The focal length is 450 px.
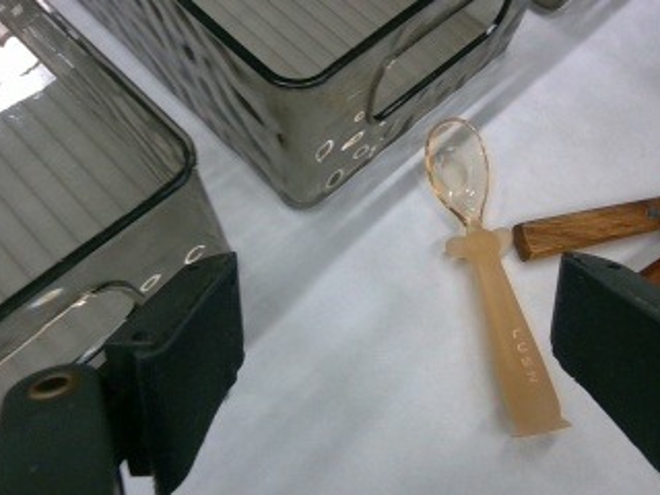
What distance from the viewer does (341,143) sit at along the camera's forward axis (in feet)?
0.536

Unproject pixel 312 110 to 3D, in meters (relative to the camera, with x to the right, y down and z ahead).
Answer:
(-0.005, -0.040, 0.132)

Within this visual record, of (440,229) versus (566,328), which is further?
(440,229)

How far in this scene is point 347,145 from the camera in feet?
0.552

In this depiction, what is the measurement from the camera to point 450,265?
0.605 feet

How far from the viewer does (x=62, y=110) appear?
20.6 centimetres

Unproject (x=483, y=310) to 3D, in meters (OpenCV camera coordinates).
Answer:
(0.062, 0.025, 0.176)

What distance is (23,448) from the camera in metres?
0.053

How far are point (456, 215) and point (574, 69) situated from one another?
11.7 cm

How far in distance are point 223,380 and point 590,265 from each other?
7.5 cm

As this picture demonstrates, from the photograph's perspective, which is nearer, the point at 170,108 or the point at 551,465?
the point at 551,465

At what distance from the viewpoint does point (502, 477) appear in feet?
0.506

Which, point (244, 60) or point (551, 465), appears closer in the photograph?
point (244, 60)

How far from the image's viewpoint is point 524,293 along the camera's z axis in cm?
18.0

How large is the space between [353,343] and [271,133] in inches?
3.26

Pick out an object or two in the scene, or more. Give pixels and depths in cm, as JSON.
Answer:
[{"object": "translucent spoon", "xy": [496, 298], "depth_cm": 16.9}]

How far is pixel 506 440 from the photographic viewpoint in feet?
0.521
